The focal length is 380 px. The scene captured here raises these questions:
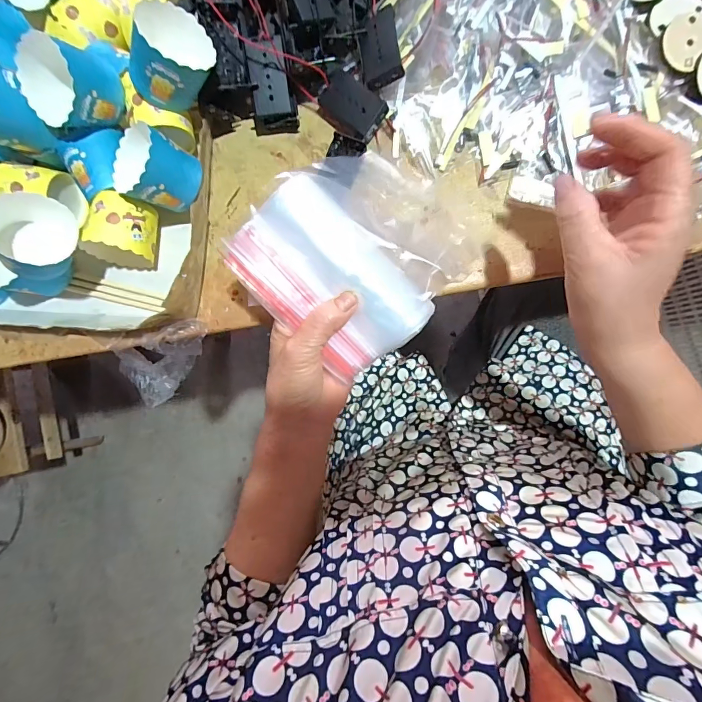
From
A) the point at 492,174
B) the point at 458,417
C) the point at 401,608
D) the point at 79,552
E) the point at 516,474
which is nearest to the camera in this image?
the point at 401,608

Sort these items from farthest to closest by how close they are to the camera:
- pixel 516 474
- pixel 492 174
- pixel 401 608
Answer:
pixel 492 174, pixel 516 474, pixel 401 608

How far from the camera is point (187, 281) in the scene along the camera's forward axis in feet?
1.08

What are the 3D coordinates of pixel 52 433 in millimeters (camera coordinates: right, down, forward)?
(-767, 211, 988)

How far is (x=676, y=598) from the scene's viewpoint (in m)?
0.19

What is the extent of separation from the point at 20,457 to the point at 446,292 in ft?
3.49

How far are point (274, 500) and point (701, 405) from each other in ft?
1.00

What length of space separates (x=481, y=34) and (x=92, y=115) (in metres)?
0.33

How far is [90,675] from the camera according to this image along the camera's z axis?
3.526 feet

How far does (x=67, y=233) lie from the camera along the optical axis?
1.002ft

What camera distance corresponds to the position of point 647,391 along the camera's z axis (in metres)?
0.25

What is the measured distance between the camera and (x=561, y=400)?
49.5cm

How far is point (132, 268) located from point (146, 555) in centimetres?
107.1

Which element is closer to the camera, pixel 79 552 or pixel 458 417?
pixel 458 417

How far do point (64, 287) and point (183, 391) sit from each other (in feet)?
2.61

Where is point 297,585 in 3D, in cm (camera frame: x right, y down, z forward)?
(-3.4, 15.1, 24.8)

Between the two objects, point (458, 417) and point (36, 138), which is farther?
point (458, 417)

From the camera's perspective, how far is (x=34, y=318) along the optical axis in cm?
34.9

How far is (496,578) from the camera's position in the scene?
212 millimetres

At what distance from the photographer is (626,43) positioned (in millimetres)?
309

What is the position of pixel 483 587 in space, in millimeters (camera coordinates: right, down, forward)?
(72, 128, 208)

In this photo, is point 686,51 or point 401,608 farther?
point 686,51

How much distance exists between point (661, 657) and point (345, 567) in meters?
0.16
